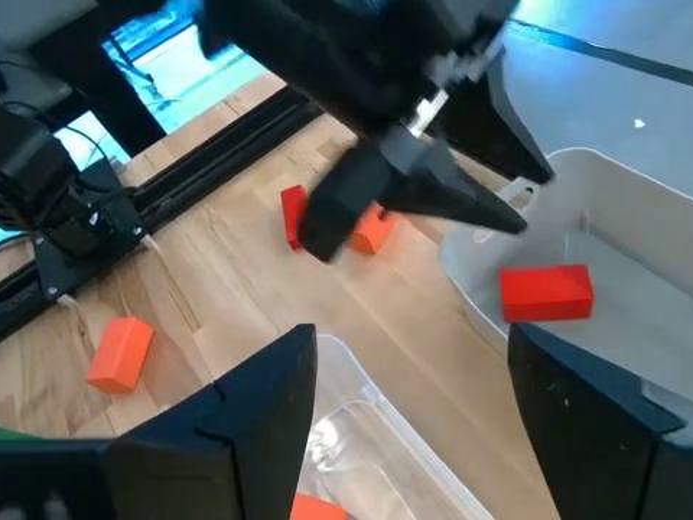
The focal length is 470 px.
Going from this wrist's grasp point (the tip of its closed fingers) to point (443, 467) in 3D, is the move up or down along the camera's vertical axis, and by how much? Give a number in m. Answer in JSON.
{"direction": "down", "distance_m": 0.117}

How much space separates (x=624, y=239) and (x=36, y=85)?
0.86m

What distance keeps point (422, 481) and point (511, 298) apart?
0.451 feet

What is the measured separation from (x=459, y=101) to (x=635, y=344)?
0.670ft

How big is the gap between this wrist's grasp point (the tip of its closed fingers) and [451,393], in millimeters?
243

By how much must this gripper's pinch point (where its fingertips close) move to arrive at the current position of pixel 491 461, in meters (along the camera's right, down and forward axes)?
(0.077, 0.111, 0.188)

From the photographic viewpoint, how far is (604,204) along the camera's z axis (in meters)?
0.33

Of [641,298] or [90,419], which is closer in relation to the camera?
[641,298]

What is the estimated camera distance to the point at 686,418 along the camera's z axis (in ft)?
0.20

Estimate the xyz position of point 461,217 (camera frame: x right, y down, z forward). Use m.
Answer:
(0.056, -0.021, 0.226)

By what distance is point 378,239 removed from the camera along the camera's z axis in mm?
431

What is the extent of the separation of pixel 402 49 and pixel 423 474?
257 mm

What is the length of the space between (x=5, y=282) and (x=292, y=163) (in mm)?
358

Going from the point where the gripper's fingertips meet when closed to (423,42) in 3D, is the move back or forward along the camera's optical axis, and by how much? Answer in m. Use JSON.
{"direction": "forward", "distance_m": 0.073}

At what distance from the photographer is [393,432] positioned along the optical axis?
329 mm

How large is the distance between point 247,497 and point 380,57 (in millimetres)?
174

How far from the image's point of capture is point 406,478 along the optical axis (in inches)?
12.11

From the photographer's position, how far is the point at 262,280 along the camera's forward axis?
45.8cm

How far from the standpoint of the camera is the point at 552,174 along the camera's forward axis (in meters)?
0.28

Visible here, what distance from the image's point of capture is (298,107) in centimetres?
60.4

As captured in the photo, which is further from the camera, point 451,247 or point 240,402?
point 451,247

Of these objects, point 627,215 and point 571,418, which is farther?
point 627,215

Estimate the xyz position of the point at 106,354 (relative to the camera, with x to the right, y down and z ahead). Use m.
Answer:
(-0.211, 0.083, 0.423)

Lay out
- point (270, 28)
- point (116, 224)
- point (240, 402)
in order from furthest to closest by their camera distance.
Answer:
point (116, 224) > point (270, 28) > point (240, 402)

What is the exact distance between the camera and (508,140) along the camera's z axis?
0.27 metres

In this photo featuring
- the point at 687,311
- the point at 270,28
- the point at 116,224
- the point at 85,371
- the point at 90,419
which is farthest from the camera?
the point at 116,224

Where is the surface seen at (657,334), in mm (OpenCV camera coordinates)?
(212, 51, 306)
